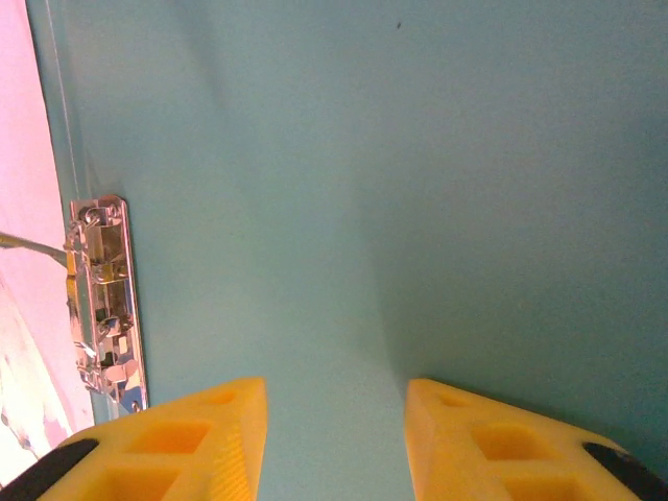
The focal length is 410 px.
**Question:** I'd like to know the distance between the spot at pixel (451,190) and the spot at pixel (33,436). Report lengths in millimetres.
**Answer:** 375 millimetres

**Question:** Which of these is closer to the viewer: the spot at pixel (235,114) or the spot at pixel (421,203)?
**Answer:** the spot at pixel (421,203)

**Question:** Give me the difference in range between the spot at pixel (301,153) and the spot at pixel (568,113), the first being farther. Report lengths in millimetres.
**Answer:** 35 millimetres

